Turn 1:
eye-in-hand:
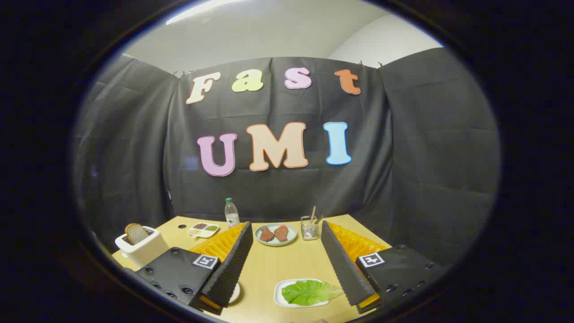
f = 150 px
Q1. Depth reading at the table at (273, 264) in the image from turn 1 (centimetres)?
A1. Close to 42.4cm.

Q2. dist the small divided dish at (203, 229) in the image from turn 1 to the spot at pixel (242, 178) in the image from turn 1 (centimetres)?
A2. It comes to 45.0cm.

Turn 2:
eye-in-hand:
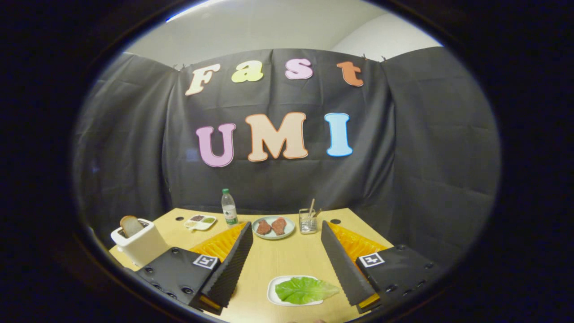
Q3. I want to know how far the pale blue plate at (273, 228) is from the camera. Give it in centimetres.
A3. 63.3cm, roughly.

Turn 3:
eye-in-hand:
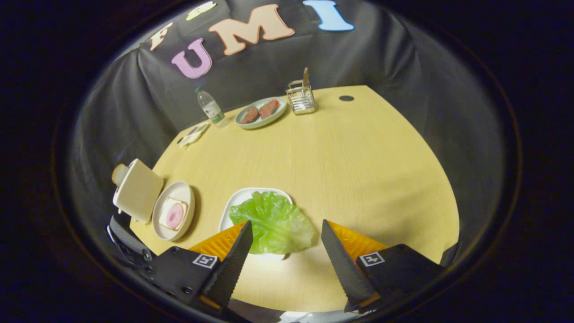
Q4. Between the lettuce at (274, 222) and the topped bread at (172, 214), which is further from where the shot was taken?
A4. The farther one is the topped bread.

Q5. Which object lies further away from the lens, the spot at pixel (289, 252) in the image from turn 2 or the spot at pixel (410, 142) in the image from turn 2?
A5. That's the spot at pixel (410, 142) in the image from turn 2.

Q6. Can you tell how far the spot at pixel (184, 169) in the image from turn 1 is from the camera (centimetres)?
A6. About 87.0cm.

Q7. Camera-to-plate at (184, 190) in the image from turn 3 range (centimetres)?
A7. 34.4cm or so.

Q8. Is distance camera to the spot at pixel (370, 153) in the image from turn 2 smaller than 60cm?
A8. nope

